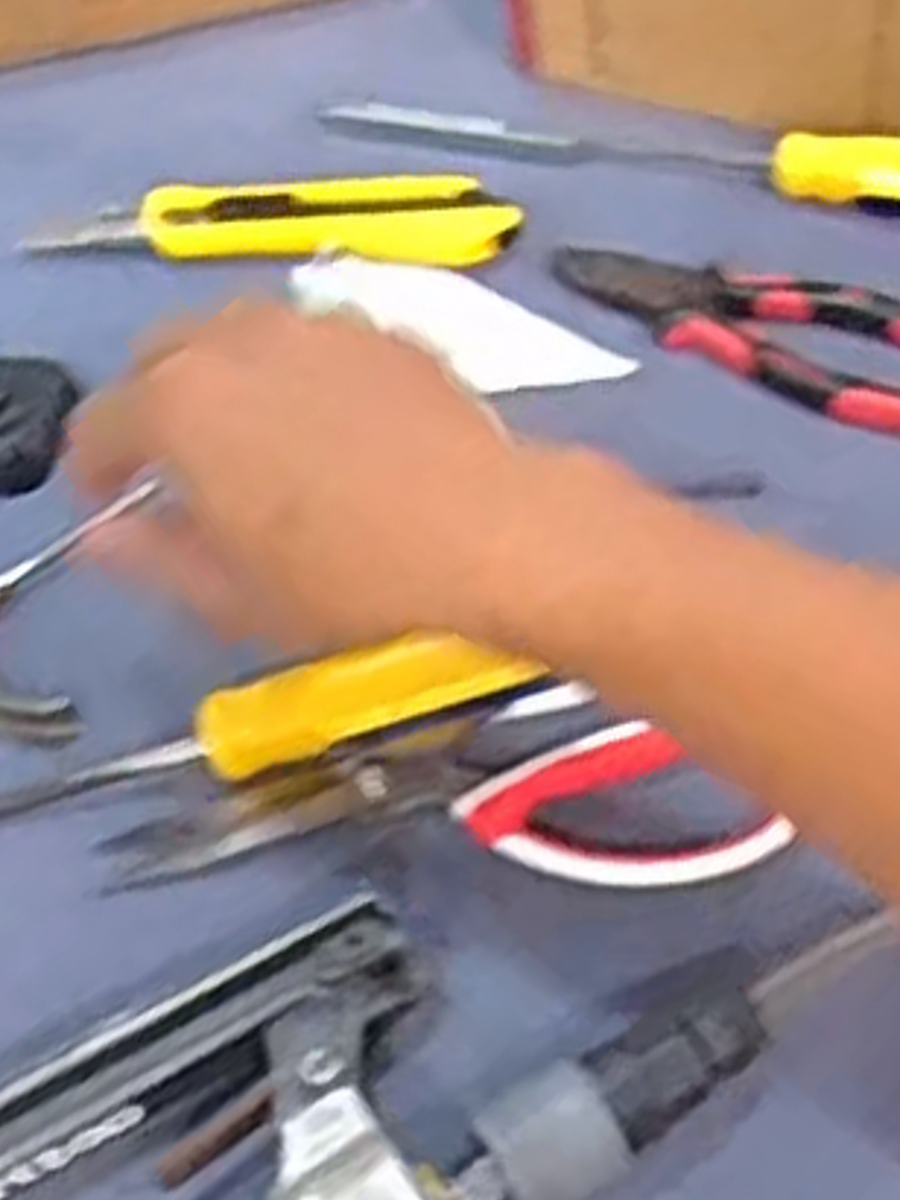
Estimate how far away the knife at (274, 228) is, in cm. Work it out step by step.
Edge pixels: (35, 235), (516, 235)
Real span across the view ≈ 17.7 cm
Span in pixels = 516 − 35 = 481 px
Focal length ≈ 1830 px
Distance = focal length × real span / span in pixels = 1830 × 17.7 / 481 = 67.3 cm
